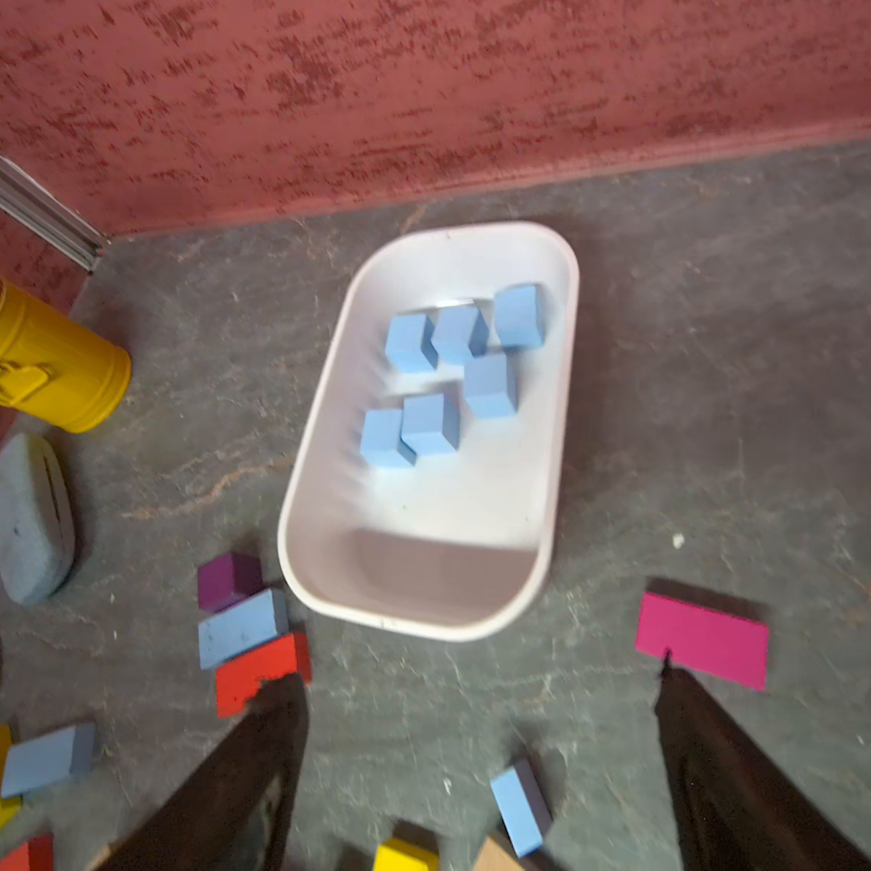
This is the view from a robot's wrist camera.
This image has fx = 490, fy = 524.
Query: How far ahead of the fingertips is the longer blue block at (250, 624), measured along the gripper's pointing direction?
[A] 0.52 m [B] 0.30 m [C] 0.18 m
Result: C
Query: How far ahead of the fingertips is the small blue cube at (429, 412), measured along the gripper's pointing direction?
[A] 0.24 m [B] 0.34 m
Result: A
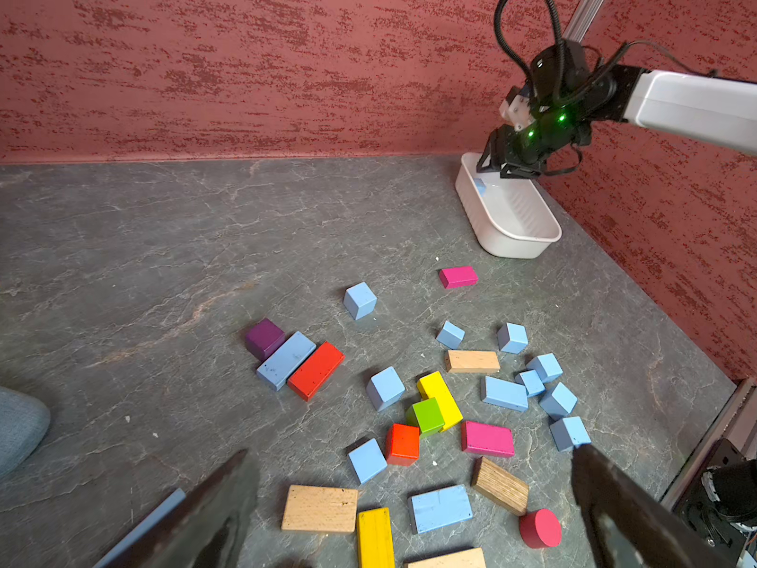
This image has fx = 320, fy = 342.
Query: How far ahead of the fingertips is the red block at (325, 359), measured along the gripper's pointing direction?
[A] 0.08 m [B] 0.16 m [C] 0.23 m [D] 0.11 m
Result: C
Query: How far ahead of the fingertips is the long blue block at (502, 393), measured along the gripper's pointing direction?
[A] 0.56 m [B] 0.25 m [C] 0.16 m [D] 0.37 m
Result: B
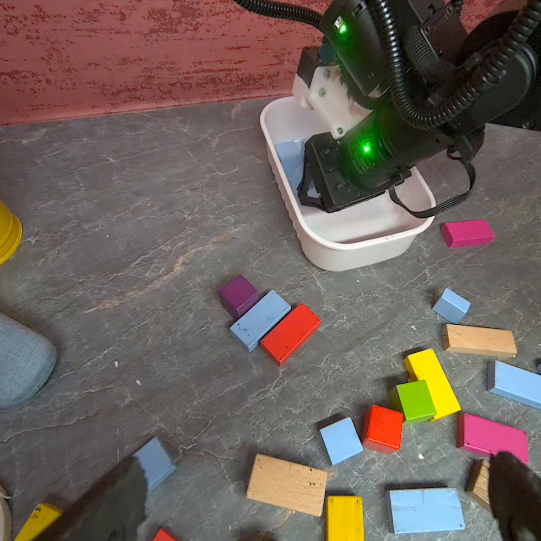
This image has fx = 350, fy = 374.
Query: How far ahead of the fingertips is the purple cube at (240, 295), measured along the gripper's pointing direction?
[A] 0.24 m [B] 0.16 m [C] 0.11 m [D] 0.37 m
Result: A
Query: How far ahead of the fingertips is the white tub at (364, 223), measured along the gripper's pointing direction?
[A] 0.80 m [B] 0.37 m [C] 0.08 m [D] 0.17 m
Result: B
